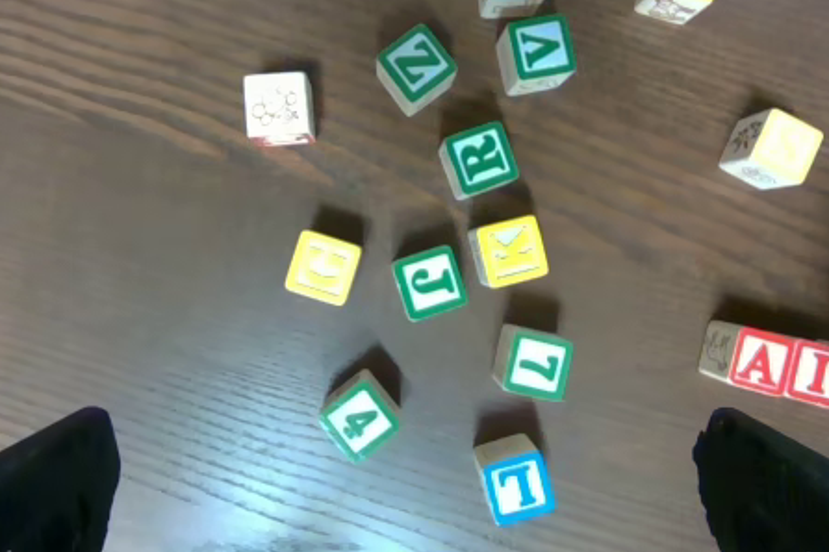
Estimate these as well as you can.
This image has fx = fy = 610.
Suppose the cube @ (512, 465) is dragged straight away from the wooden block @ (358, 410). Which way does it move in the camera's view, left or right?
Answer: right
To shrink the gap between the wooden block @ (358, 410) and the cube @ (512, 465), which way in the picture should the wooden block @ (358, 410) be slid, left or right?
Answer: right
